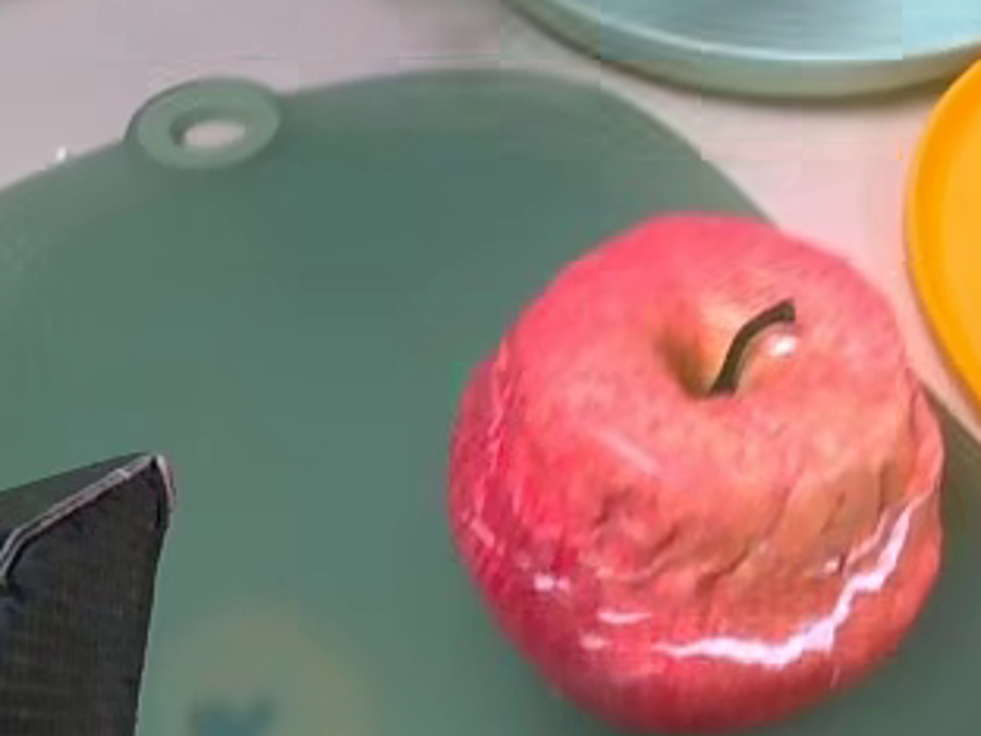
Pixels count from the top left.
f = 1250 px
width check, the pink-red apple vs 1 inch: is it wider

yes

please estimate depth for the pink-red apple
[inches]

Depth: 6.8 inches.

